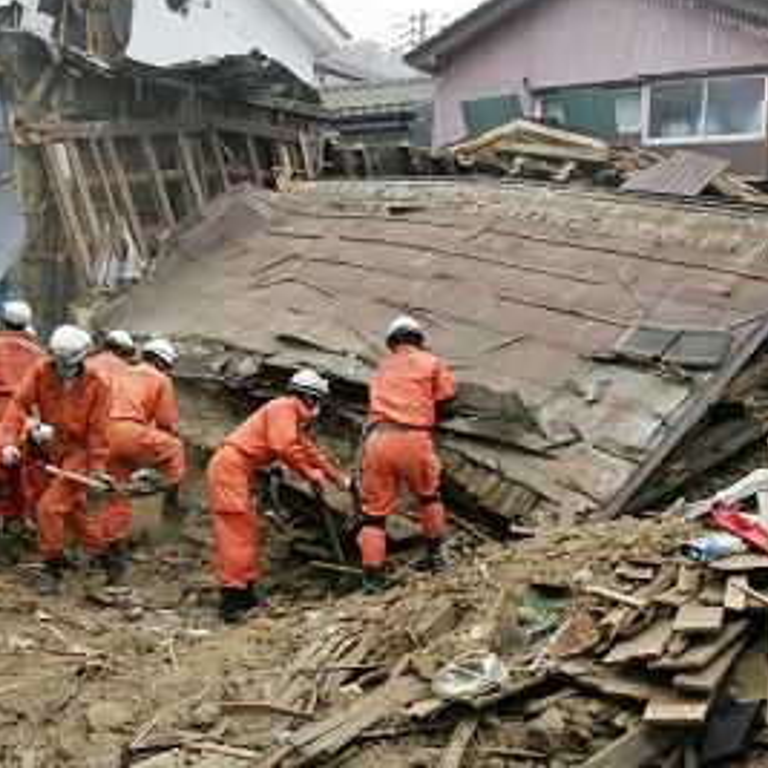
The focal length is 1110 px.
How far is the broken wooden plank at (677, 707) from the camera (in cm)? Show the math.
Edges: (645, 704), (708, 713)
Real span ≈ 25.4 cm
Span in the image = sqrt((708 - 645)^2 + (713 - 704)^2) = 64 px
Depth = focal length * real span / span in the image = 1110 * 25.4 / 64 = 440.5 cm
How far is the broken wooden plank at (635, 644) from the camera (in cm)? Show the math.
Edges: (604, 662), (673, 620)
Real span ≈ 34.6 cm
Span in the image = sqrt((673 - 604)^2 + (662 - 620)^2) = 81 px
Depth = focal length * real span / span in the image = 1110 * 34.6 / 81 = 474.1 cm
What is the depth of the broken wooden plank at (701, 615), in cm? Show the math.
Edges: (675, 616), (724, 616)
Real span ≈ 21.0 cm
Span in the image = 724 - 675 = 49 px
Depth = focal length * real span / span in the image = 1110 * 21.0 / 49 = 475.7 cm
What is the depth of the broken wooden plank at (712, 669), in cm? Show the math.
Edges: (672, 684), (747, 641)
Real span ≈ 35.3 cm
Span in the image = sqrt((747 - 672)^2 + (684 - 641)^2) = 86 px
Depth = focal length * real span / span in the image = 1110 * 35.3 / 86 = 455.6 cm
